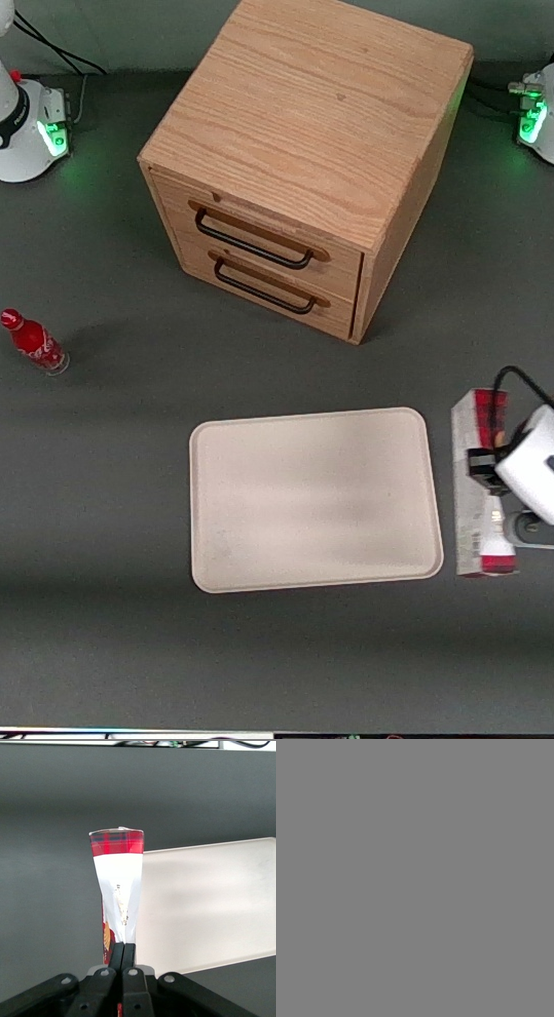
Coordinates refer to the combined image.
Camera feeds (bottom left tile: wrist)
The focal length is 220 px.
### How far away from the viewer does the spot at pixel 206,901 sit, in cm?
47.3

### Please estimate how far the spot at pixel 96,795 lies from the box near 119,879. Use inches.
12.9

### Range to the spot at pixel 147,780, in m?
0.448

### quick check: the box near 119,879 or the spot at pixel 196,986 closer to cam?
spot at pixel 196,986

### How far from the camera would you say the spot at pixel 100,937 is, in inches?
17.5

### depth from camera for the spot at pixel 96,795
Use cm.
43.5

